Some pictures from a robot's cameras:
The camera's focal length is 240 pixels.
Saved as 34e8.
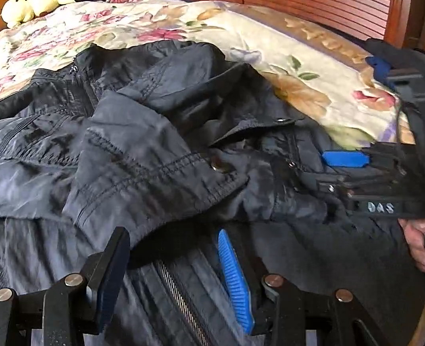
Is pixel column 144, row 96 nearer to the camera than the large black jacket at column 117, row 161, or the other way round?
large black jacket at column 117, row 161
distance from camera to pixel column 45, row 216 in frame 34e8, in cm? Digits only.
18.4
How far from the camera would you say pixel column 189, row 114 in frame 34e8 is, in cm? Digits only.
28.4
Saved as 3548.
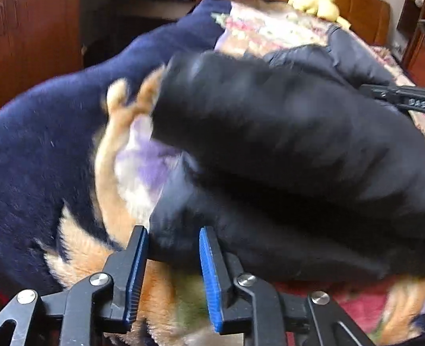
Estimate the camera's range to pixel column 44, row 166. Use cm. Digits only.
13.4
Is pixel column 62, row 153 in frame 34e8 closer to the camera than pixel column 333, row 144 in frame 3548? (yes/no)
no
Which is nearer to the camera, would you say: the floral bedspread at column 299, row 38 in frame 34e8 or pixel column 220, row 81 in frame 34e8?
pixel column 220, row 81 in frame 34e8
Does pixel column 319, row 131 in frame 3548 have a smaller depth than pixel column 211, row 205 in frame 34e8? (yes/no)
yes
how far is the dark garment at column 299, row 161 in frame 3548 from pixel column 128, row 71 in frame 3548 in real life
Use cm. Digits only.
19.5
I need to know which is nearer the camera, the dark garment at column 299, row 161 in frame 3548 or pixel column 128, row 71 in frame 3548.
dark garment at column 299, row 161 in frame 3548
